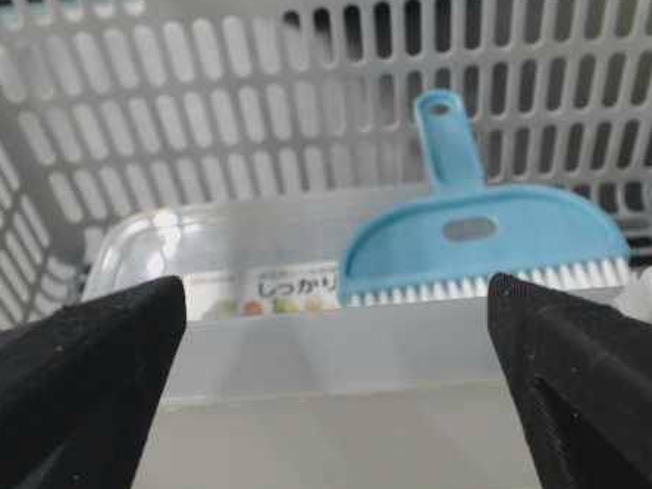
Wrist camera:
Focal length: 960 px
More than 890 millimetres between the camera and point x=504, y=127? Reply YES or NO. NO.
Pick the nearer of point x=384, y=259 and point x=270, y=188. point x=384, y=259
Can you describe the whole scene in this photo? A grey slotted plastic basket holds a clear plastic container with a printed label bearing Japanese characters. A light blue brush with white bristles lies on the container. Two dark gripper fingers reach in from the lower left and right sides.
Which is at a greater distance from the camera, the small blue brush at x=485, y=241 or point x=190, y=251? point x=190, y=251
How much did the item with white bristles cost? The photo can't tell us how much it cost.
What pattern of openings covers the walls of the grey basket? Rows of elongated rounded slots
